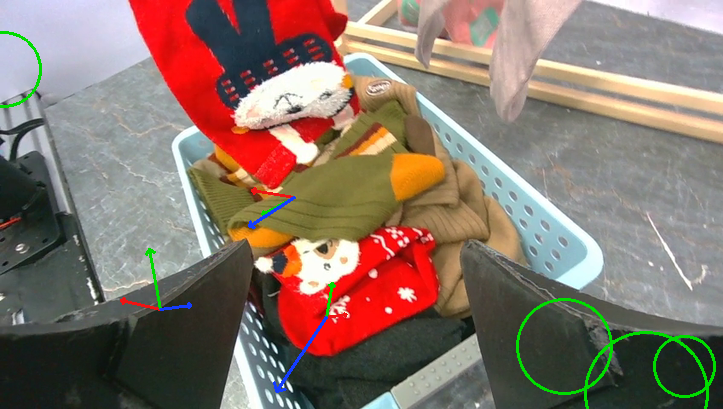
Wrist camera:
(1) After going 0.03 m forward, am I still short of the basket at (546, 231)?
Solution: yes
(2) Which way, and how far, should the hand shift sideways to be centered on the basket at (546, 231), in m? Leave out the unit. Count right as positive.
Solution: 0.123
